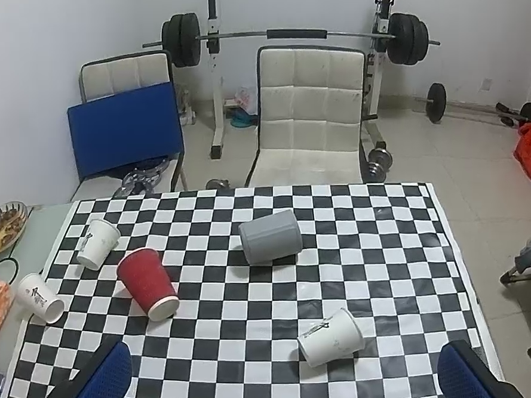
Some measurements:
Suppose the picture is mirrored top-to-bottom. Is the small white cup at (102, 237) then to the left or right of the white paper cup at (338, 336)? Left.
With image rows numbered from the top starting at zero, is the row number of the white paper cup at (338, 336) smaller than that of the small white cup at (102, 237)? No.
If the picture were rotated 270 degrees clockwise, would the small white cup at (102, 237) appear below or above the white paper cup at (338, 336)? Below.
